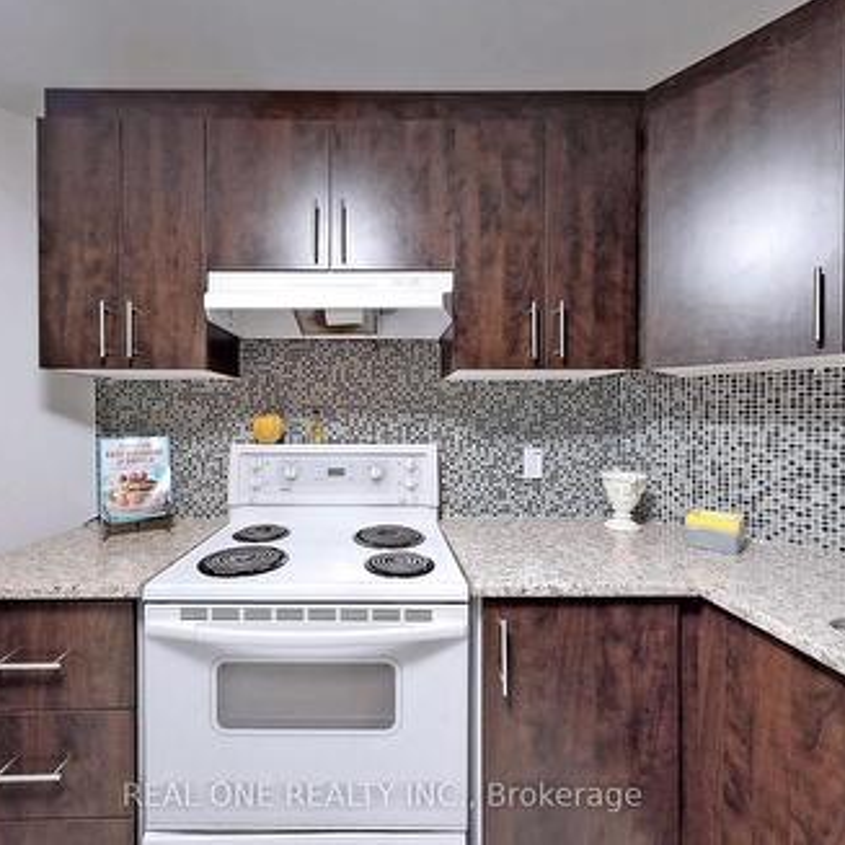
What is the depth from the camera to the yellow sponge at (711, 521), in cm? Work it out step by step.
Edges: (684, 517), (746, 526)
Physical size across the line of sight ≈ 17.3 cm
Size in pixels = √((746 − 684)² + (526 − 517)²) = 63 px
Focal length ≈ 530 px
Distance from the camera = focal length × physical size ÷ size in pixels = 530 × 17.3 ÷ 63 = 145.5 cm
